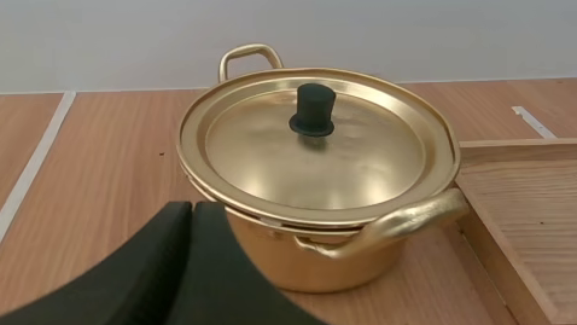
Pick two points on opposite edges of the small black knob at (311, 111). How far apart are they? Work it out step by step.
Actual size ≈ 3.1 cm
Endpoints: (310, 136), (313, 84)
Size in the image = √((313 − 310)² + (136 − 84)²) = 52 px
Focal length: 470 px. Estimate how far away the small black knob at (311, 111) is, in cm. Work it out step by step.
Distance = focal length × actual size / size in the image = 470 × 3.1 / 52 = 28.0 cm
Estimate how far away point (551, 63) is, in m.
0.513
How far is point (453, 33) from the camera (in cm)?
48.8
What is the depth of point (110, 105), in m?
0.472
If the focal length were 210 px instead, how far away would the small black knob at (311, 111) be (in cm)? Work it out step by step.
Distance = focal length × actual size / size in the image = 210 × 3.1 / 52 = 12.5 cm
